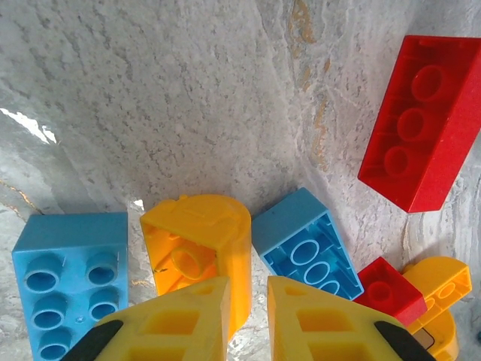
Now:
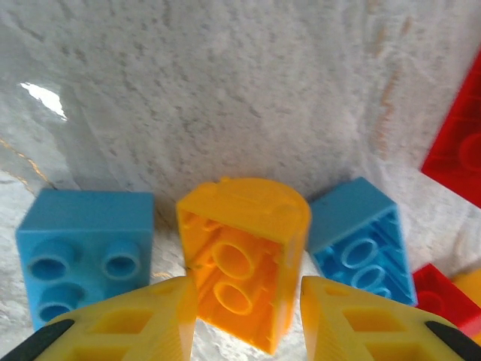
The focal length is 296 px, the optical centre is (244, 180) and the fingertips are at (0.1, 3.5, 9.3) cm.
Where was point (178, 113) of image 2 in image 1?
[144, 146]
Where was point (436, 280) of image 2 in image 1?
[386, 271]
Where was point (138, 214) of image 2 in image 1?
[115, 231]
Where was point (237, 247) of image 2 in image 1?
[189, 253]
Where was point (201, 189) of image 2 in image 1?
[160, 206]
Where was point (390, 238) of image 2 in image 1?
[332, 237]
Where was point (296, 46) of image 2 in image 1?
[237, 87]
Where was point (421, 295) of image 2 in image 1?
[373, 285]
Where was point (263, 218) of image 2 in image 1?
[205, 229]
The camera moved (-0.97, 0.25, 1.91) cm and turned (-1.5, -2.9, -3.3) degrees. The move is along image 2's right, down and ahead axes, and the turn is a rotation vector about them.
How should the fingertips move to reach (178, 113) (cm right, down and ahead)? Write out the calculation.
Same point in image 1: (144, 146)
Lens distortion: small
With the camera's turn undone = (144, 146) rotated by (1.5, 2.9, 3.3) degrees = (162, 133)
Shift in y = 133 − 113 = 20 px
Pixels from centre = 133 − 180 = -47 px
Depth = (focal length × move down − pixels from centre × move ahead) / shift = (296 × 0.25 − (-47) × 1.91) / 20 = (74 − (-89.77)) / 20 = 163.77 / 20 = 8.2 cm
Right of the camera = (x − centre x) × depth / focal length = (178 − 244) × 8.2 / 296 = -1.8 cm
Down from the camera = (y − centre y) × depth / focal length = (113 − 180) × 8.2 / 296 = -1.9 cm
From the fingertips = (right, down, depth) − fingertips = (-1.8, -1.9, 8.2) − (0.1, 3.5, 9.3) = (-1.9, -5.4, -1.1) cm
Is that point where the fingertips would close? no
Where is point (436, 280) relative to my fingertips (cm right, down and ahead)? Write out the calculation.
Same point in image 1: (386, 271)
Lens distortion: small
With the camera's turn undone = (386, 271) rotated by (1.5, 2.9, 3.3) degrees = (398, 273)
Shift in x = 398 − 436 = -38 px
Pixels from centre = 398 − 244 = 154 px
Depth = (focal length × move right − pixels from centre × move ahead) / shift = (296 × (-0.97) − 154 × 1.91) / (-38) = (-287.12 − 294.14) / (-38) = -581.26 / (-38) = 15.3 cm
Right of the camera ≈ 10.1 cm
Down from the camera ≈ 5.2 cm
From the fingertips = (right, down, depth) − fingertips = (10.1, 5.2, 15.3) − (0.1, 3.5, 9.3) = (10.0, 1.7, 6.0) cm
Is that point where the fingertips would close? no
